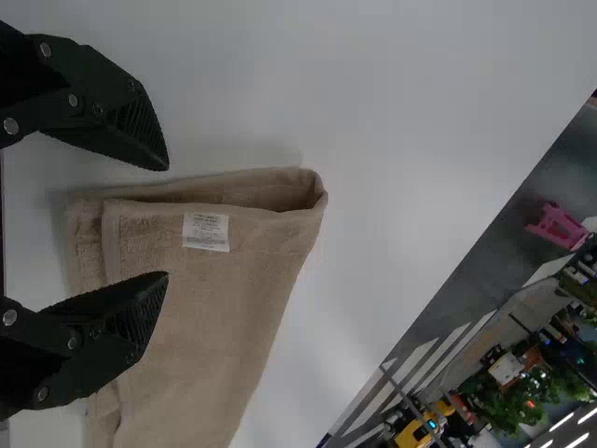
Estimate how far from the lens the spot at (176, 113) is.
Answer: 20.1 centimetres
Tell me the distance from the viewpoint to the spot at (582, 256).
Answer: 750.2 centimetres
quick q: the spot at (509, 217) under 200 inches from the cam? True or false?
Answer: true
